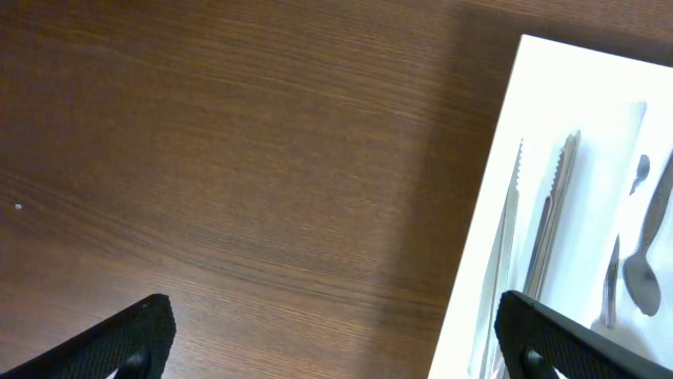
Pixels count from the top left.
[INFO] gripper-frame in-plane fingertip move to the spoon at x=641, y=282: Right 242 mm, down 112 mm
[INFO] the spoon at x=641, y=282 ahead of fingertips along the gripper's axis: 139 mm
